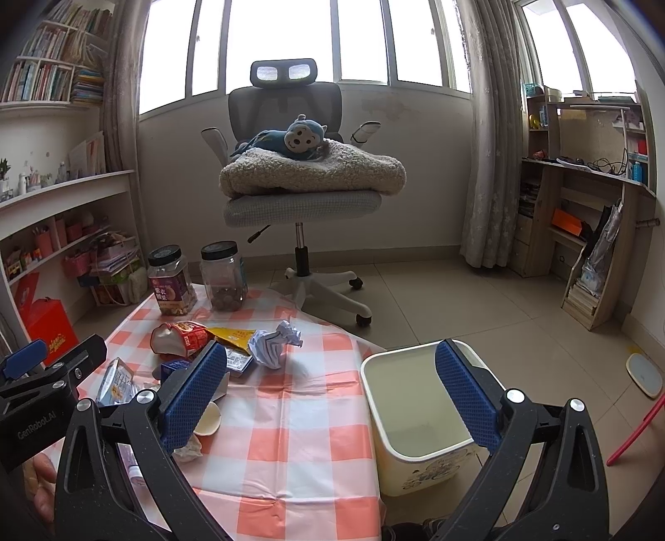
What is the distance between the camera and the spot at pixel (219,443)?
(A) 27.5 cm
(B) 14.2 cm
A
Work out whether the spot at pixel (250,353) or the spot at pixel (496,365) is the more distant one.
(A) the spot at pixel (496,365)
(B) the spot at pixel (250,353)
A
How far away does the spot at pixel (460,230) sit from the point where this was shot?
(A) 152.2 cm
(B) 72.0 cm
A
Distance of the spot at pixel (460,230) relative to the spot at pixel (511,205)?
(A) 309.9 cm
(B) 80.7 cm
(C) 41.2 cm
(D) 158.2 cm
C
